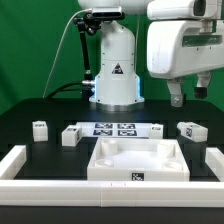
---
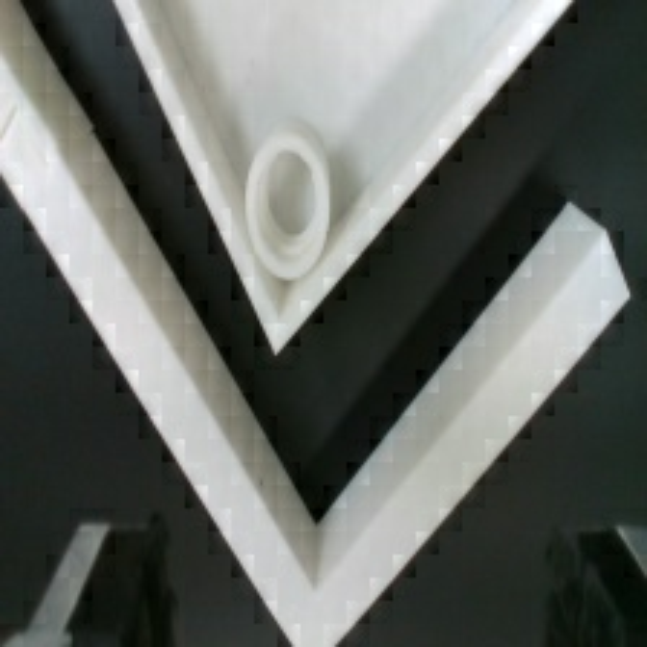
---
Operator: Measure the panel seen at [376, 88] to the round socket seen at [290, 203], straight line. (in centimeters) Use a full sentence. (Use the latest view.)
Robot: Going straight from the panel seen at [376, 88] to the round socket seen at [290, 203] covers 4.6 centimeters.
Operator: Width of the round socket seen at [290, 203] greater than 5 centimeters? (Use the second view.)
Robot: nope
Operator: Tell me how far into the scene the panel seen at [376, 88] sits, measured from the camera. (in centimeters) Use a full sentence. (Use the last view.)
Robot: The panel seen at [376, 88] appears at a camera distance of 19.1 centimeters.
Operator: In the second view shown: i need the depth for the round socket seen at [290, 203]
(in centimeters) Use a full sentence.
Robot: The round socket seen at [290, 203] is at a depth of 20.1 centimeters.
